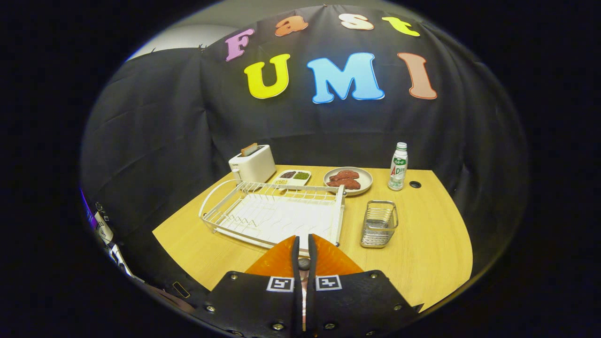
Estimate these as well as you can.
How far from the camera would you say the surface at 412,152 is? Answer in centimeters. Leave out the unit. 58.9
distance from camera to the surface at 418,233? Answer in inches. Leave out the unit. 11.7
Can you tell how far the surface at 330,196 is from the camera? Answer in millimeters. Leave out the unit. 526
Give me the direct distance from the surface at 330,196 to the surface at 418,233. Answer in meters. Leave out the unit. 0.325
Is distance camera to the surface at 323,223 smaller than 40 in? yes
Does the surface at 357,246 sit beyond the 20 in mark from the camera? no
